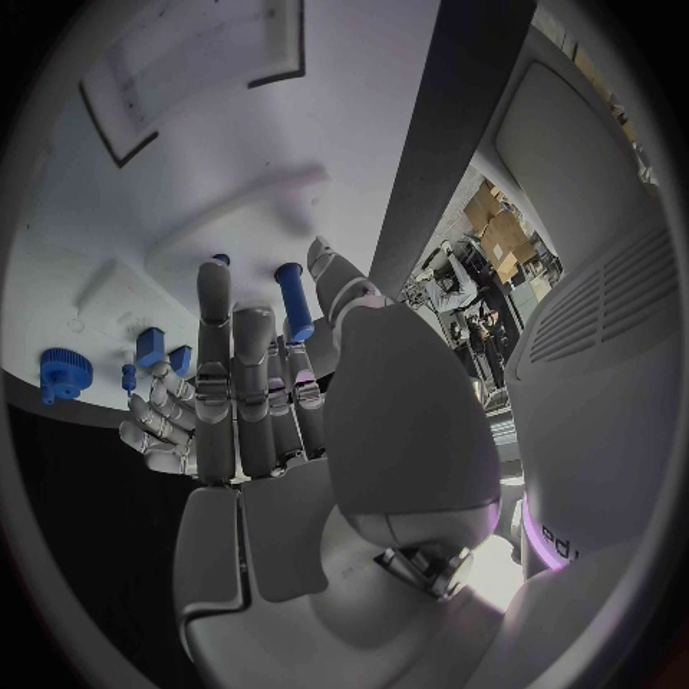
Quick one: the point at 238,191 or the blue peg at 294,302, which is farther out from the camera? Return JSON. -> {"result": "blue peg at 294,302"}
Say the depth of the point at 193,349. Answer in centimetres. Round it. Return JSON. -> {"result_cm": 15}
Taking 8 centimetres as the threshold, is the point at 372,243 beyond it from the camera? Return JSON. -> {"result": true}
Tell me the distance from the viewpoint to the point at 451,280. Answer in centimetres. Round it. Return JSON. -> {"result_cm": 215}
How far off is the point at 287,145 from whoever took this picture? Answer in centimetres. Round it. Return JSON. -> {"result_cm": 7}
